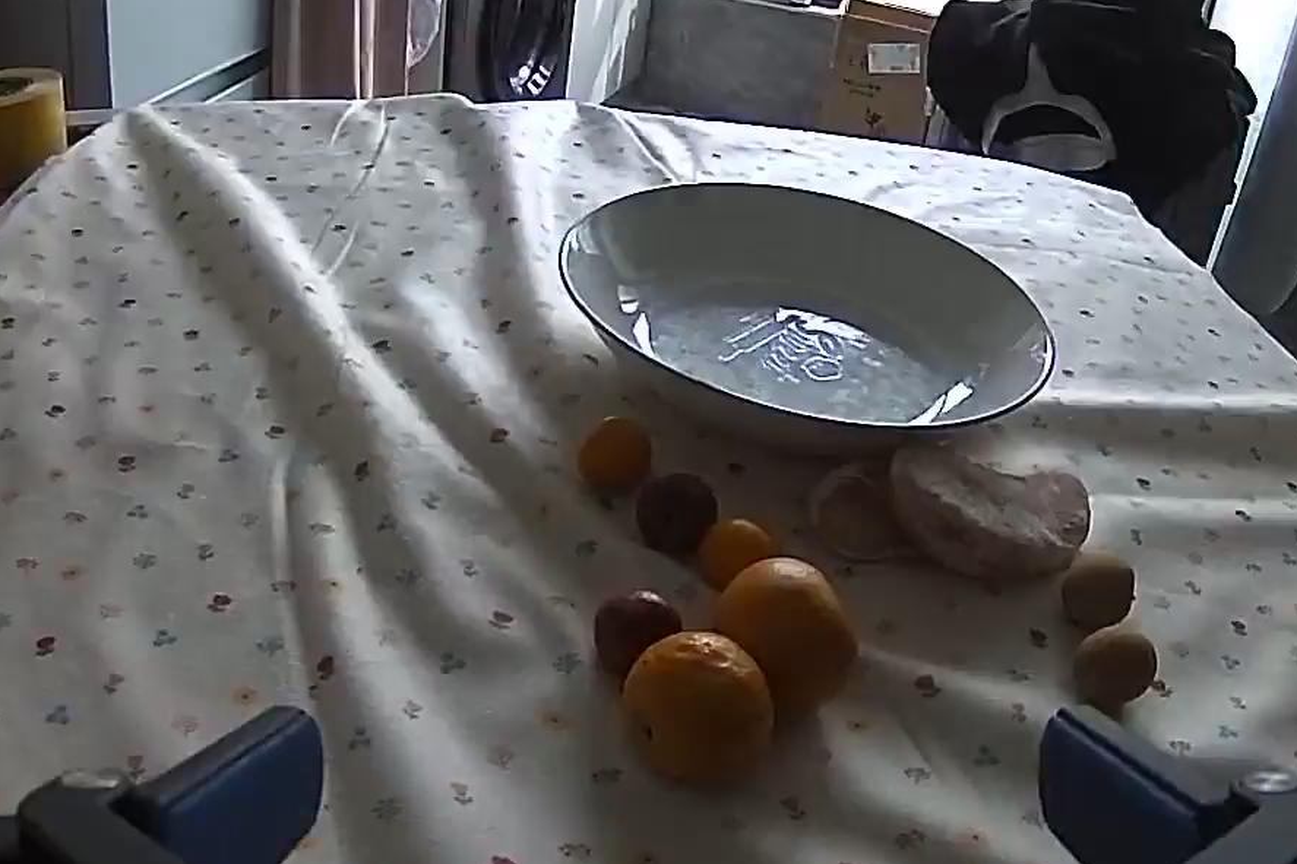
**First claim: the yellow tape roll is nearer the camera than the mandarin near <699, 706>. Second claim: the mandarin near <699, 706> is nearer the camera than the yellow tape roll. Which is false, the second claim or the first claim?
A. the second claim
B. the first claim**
B

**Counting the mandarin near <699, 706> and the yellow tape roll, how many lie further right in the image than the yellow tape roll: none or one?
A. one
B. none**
A

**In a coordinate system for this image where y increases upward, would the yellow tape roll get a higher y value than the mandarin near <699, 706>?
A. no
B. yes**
B

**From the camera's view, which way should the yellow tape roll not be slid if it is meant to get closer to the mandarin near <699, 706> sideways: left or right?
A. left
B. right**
A

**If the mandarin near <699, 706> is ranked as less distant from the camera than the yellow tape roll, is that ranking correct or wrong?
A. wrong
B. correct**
B

